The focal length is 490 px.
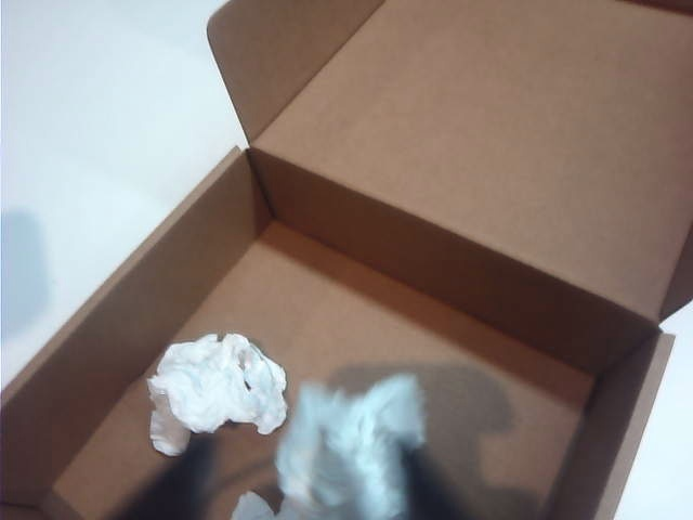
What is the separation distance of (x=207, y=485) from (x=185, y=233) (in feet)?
0.377

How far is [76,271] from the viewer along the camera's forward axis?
29.2 cm

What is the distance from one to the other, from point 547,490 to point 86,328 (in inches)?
7.96

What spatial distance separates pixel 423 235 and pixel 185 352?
0.126 m

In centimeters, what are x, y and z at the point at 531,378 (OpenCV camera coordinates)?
(8.2, 5.5, 22.7)

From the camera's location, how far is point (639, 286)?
18.2 cm

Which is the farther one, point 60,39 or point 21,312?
point 60,39

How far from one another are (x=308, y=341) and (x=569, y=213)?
0.135 metres

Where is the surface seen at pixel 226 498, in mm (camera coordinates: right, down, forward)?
(-55, 105, 217)

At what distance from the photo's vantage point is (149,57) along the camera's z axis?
0.387 meters

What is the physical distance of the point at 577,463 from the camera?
195mm

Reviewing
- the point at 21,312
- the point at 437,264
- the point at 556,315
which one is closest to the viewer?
the point at 556,315

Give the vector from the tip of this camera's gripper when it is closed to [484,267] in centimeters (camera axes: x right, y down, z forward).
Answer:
(6.4, -3.4, 11.2)

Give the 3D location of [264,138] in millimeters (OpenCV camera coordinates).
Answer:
(-44, -60, 244)

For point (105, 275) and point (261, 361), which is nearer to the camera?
point (261, 361)

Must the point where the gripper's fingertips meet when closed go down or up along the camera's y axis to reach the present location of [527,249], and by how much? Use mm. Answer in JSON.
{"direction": "up", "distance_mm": 41}

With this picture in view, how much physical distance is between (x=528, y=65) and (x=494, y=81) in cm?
2.0

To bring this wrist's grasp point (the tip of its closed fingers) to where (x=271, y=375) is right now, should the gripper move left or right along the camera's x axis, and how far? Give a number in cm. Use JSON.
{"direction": "left", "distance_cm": 2.9}

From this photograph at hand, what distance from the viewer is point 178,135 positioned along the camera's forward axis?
34.0 centimetres

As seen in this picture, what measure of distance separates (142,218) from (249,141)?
0.350 feet

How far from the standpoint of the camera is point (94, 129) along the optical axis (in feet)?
1.160

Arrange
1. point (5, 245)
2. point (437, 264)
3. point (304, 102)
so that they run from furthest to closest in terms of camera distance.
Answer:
1. point (5, 245)
2. point (304, 102)
3. point (437, 264)

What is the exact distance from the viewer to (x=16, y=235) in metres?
0.312

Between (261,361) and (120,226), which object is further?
(120,226)

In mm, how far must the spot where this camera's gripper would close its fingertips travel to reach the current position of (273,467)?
140

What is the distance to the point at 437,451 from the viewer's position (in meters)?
0.216

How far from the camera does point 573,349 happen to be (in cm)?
21.7
